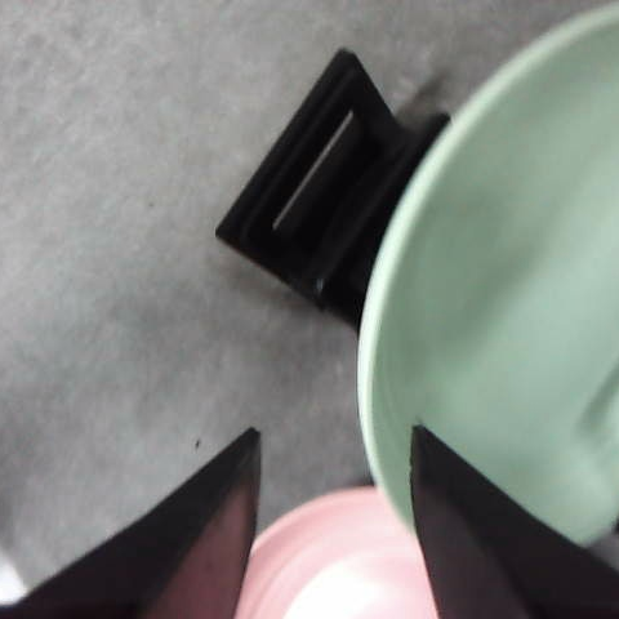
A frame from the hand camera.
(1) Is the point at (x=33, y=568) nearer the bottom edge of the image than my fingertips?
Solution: yes
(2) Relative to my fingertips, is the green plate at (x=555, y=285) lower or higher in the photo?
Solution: higher
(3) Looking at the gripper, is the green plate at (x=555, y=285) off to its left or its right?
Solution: right
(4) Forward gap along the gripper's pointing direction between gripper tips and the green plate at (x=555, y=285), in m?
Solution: 0.104
